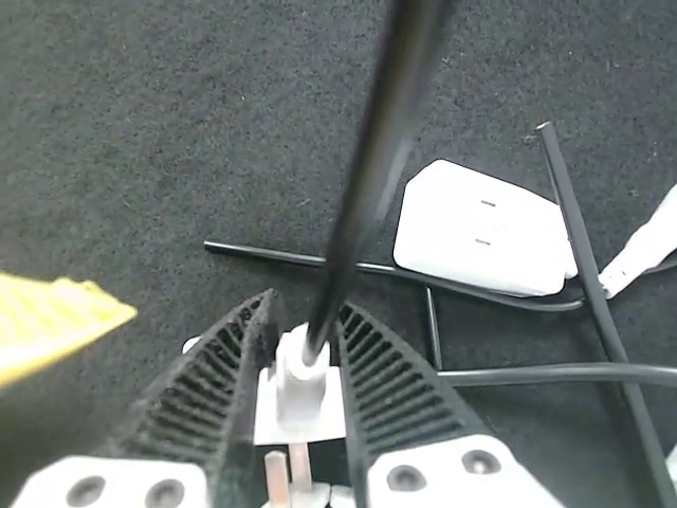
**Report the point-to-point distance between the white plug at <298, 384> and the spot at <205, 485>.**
Around 0.041 meters.

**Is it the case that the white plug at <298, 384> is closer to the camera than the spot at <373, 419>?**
no

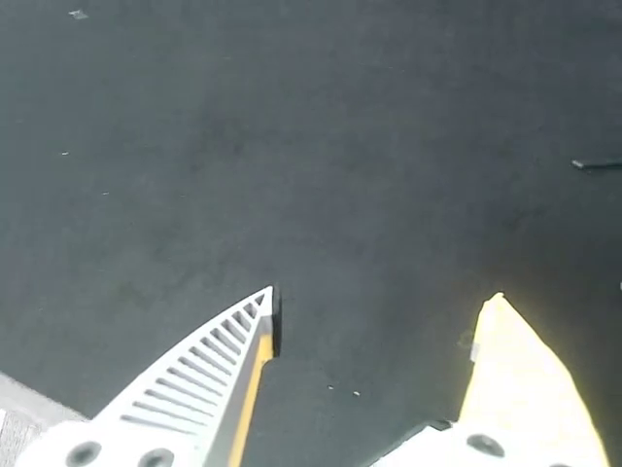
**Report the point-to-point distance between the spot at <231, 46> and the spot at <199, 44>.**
Around 0.021 meters.

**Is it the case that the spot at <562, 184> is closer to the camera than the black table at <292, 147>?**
yes

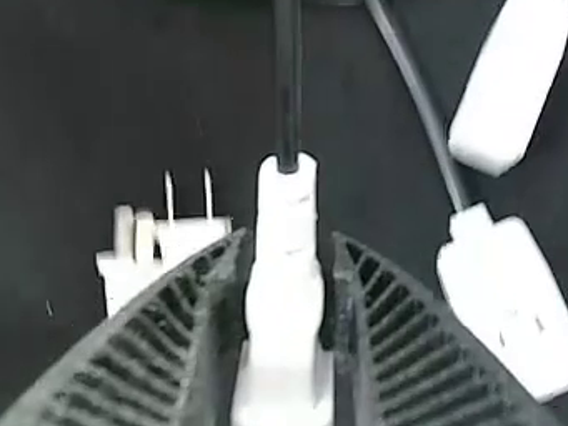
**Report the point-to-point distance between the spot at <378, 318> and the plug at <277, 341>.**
Around 0.018 meters.

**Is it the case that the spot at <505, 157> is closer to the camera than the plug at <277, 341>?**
no

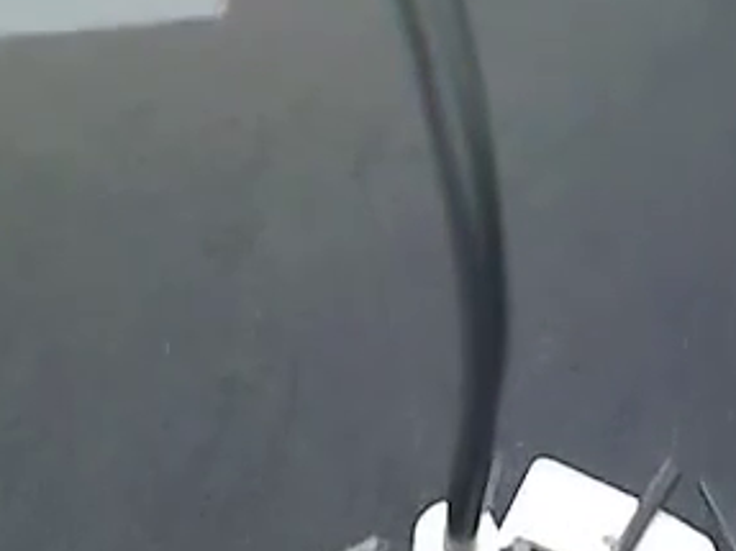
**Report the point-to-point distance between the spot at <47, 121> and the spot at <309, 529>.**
Around 0.223 meters.

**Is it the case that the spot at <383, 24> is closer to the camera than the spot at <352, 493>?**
no

